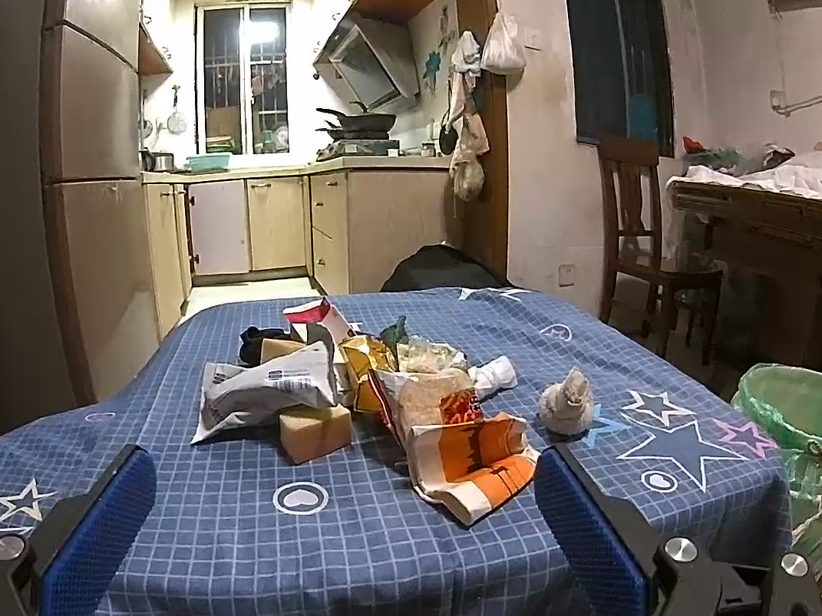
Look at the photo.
Say the grey fridge at <41, 98> is blown leftward. Does it drift toward the edge or the middle of the image?
Answer: The edge
Which side of the tan block at <317, 433>, right or left in the image, would need padding to protect it from a sideways knock against the crumpled grey tissue wad at <566, 403>?
Answer: Right
From the camera's view, which side of the crumpled grey tissue wad at <566, 403> should I push, left or right, to slide it toward the tan block at <317, 433>?
Answer: Right
Which half of the frame is the worse place to drop a tool that must not touch the part of the grey foil bag at <267, 393>, right or left?
Answer: Left
